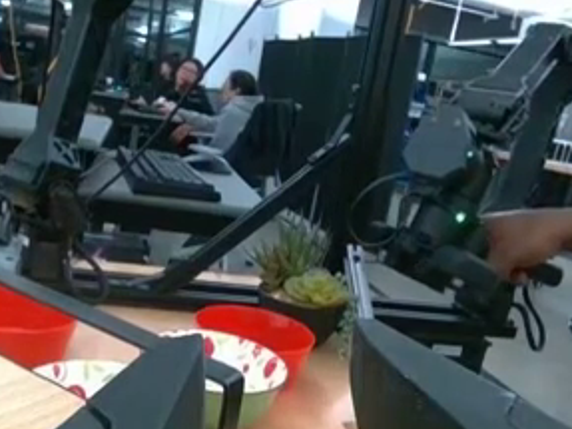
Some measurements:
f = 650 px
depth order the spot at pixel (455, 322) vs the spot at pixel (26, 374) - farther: The spot at pixel (455, 322).
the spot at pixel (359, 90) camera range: 79.2cm.
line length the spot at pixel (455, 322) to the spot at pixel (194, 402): 84.6cm.
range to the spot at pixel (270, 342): 64.5cm.
